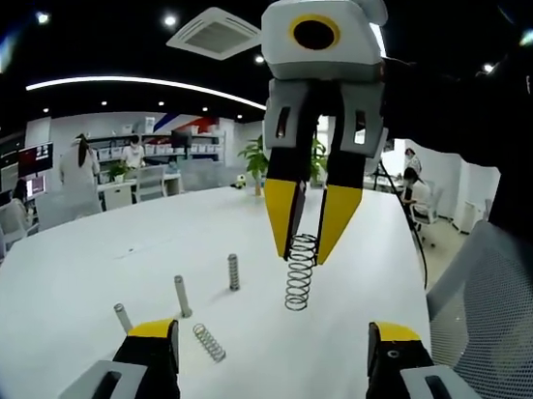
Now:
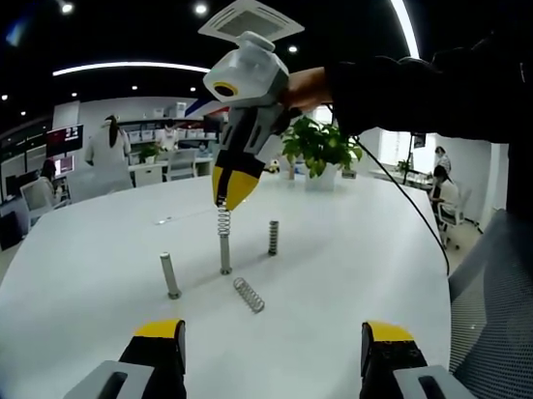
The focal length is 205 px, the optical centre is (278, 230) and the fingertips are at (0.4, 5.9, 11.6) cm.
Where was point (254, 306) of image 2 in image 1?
[215, 354]
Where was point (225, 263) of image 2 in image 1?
[184, 306]
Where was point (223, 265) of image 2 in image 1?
[183, 308]
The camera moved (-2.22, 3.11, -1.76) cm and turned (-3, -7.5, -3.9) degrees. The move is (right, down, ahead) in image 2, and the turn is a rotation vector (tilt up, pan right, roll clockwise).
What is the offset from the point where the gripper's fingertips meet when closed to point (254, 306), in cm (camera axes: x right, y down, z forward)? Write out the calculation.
In image 1: (215, 354)
Lens distortion: too large to triangulate
Depth ≈ 21.5 cm
Right of the camera ≈ -2.7 cm
Down from the camera ≈ 8.4 cm
Offset = (right, down, depth) - fingertips = (-2.7, 8.4, 21.5) - (0.4, 5.9, 11.6) = (-3.1, 2.5, 9.9) cm
Would the fingertips close on that exact spot? no
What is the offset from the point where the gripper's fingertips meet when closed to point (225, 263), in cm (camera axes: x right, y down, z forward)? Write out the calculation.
In image 1: (184, 306)
Lens distortion: too large to triangulate
Depth ≈ 26.6 cm
Right of the camera ≈ -7.0 cm
Down from the camera ≈ 4.4 cm
Offset = (right, down, depth) - fingertips = (-7.0, 4.4, 26.6) - (0.4, 5.9, 11.6) = (-7.4, -1.5, 15.0) cm
Would the fingertips close on that exact spot? no
